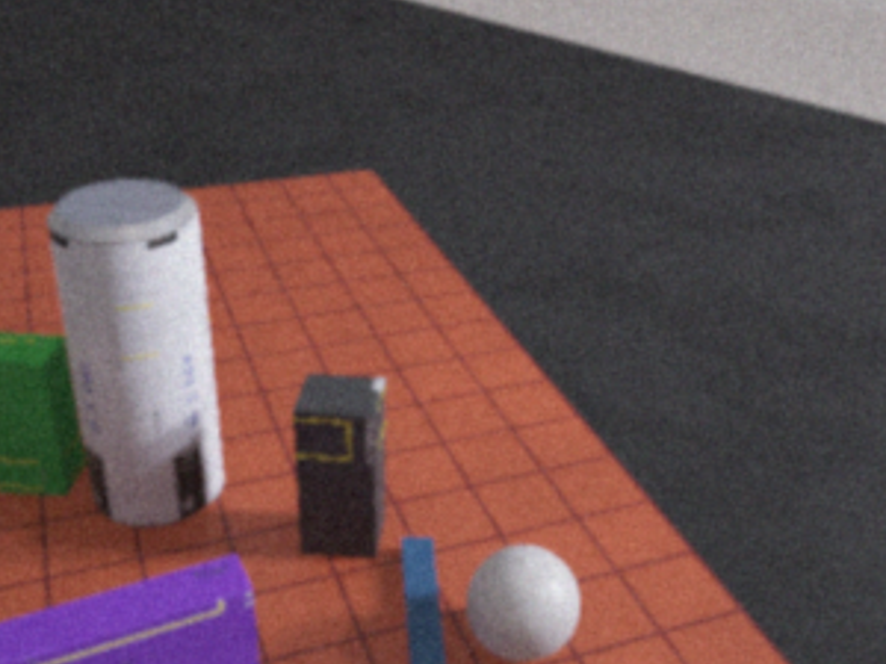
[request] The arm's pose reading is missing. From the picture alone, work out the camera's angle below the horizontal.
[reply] 29 degrees.
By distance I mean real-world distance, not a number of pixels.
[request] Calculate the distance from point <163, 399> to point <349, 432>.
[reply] 3 in.
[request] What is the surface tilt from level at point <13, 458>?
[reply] 90 degrees.
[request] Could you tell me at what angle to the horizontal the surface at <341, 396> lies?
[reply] 1 degree.
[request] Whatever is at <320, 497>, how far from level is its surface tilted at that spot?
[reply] 90 degrees.
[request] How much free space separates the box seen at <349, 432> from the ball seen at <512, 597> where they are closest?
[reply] 2 in.
